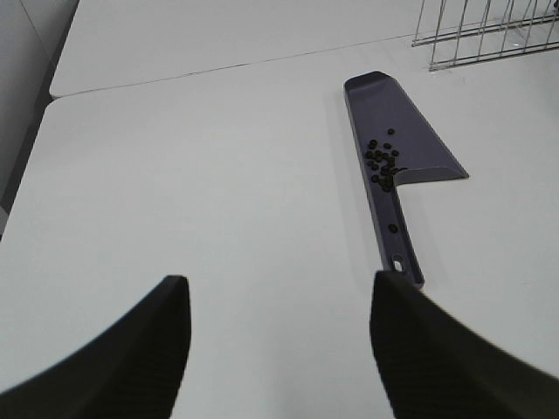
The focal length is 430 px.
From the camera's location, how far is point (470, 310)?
37.2 cm

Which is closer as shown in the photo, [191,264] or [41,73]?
[191,264]

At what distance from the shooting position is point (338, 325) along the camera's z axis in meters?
0.373

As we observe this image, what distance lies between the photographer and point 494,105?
0.540 m

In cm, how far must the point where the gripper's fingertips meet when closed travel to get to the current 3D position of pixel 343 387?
25.7

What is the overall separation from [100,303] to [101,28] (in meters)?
0.536

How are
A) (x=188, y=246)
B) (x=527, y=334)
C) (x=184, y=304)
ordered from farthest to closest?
(x=188, y=246) > (x=527, y=334) > (x=184, y=304)

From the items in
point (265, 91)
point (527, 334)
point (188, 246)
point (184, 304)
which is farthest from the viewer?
point (265, 91)

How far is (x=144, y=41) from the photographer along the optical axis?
2.340 ft

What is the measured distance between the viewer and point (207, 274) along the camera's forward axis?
1.366 ft

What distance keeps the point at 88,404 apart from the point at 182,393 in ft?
1.040

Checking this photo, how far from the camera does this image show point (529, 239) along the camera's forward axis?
412 mm

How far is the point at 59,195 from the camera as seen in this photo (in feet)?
1.647

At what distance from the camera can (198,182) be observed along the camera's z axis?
1.630 feet

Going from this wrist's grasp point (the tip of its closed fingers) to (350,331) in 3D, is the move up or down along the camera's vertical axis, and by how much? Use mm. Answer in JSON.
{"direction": "down", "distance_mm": 88}

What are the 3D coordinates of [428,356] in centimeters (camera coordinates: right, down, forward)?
(2.9, 3.2, 8.4)

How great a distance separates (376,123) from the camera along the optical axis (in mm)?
521

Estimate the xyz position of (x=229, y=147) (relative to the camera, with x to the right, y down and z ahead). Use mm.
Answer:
(-60, -52, 529)

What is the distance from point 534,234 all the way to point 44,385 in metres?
0.448

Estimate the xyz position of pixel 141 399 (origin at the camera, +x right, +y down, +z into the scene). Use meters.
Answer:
(-0.026, 0.039, 0.082)

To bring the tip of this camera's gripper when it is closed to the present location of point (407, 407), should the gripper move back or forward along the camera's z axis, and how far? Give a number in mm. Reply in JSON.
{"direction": "back", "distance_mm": 25}

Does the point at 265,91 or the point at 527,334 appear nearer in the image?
the point at 527,334

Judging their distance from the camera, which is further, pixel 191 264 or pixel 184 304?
pixel 191 264

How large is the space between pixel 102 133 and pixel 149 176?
0.113m

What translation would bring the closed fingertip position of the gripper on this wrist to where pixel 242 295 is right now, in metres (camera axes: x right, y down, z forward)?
(-0.033, 0.065, 0.278)

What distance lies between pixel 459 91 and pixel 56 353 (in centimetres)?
54.0

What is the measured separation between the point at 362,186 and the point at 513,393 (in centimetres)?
41.3
